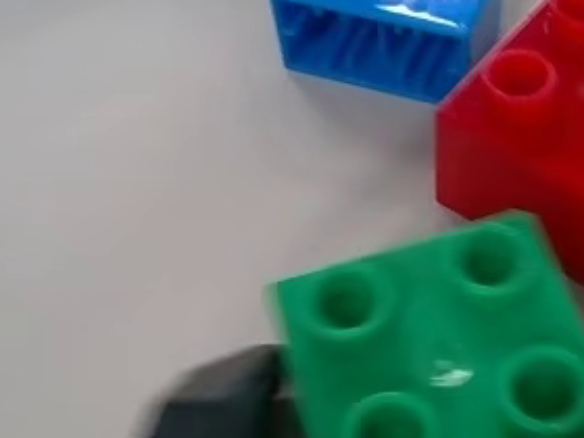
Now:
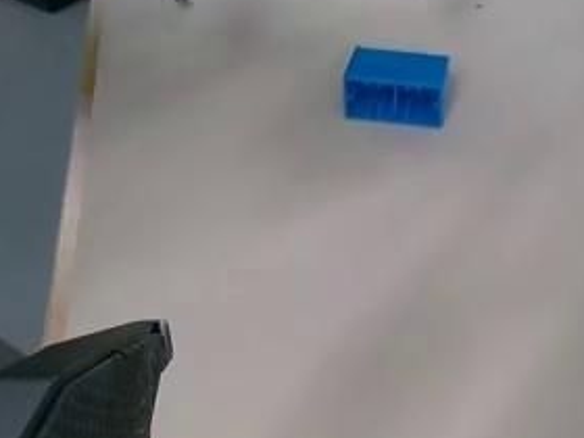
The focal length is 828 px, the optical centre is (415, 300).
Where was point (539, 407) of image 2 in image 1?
out of view
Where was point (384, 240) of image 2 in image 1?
hidden
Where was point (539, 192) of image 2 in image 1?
out of view
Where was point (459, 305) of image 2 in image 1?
out of view
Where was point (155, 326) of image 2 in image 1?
on the gripper
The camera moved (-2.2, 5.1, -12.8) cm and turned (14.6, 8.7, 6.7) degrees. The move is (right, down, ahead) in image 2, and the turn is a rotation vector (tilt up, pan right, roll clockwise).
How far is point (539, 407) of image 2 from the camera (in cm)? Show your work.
Same point in image 1: out of view, so can't triangulate
Depth by eye ~ 19.6 cm
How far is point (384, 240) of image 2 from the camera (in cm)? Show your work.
Same point in image 1: hidden, so can't triangulate
Depth by eye ~ 23.8 cm
